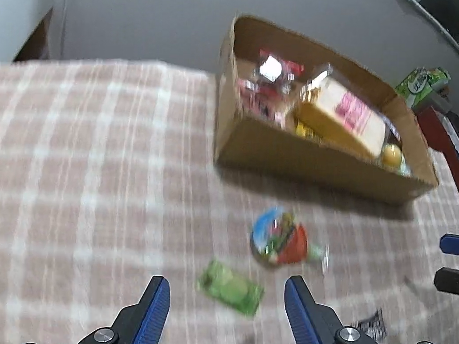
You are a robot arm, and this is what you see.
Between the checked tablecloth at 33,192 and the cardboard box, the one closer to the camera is the checked tablecloth.
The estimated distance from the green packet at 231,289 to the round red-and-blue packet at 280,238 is 0.05 m.
